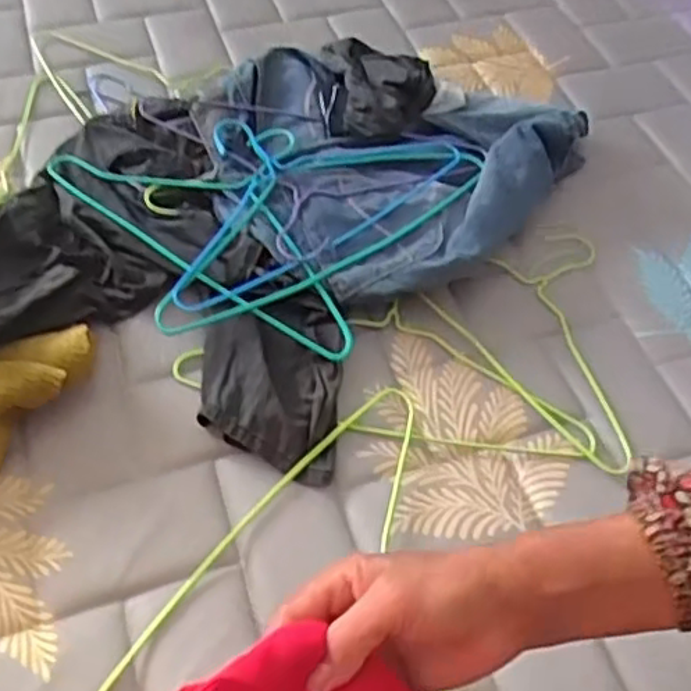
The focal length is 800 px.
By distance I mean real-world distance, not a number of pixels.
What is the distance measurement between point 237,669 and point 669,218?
0.875 m

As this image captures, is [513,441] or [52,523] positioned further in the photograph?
[513,441]

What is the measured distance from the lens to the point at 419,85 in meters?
1.004

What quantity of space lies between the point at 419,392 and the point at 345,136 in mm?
340

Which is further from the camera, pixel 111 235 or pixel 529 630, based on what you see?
pixel 111 235

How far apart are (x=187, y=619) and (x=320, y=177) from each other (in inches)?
19.66

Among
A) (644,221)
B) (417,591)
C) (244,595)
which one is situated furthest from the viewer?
(644,221)

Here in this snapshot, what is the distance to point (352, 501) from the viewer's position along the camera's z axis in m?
0.765

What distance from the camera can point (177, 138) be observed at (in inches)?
36.93

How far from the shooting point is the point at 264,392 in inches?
30.14

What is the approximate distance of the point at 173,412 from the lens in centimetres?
78.2

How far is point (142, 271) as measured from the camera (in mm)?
835

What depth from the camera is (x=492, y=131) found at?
3.382ft

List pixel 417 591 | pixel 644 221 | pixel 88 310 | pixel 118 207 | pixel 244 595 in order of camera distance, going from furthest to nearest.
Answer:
pixel 644 221 → pixel 118 207 → pixel 88 310 → pixel 244 595 → pixel 417 591

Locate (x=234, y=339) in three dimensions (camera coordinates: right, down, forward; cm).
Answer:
(-11.3, -0.7, 80.1)

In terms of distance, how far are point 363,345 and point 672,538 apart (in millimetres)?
491

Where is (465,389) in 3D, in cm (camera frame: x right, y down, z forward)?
(12.2, 4.4, 84.1)

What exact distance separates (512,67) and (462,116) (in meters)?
0.225

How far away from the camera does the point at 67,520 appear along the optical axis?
711 mm

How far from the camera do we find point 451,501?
0.759 m

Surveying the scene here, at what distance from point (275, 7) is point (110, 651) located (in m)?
0.939

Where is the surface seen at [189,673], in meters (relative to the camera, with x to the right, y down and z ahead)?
(-0.122, 0.254, 0.634)

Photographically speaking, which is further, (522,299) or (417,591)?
(522,299)
